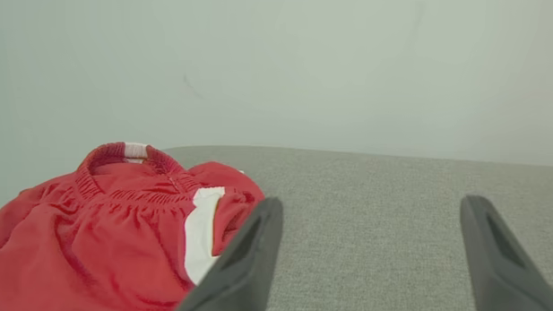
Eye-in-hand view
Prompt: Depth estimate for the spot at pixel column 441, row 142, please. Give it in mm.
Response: 594 mm

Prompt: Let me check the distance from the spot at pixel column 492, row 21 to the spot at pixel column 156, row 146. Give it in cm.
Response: 51.5 cm

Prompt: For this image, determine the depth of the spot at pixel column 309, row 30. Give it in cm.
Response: 59.1 cm

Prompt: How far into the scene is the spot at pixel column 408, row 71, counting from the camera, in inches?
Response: 22.6 in

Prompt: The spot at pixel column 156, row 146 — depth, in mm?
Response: 716 mm

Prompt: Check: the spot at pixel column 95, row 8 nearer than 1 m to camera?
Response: Yes

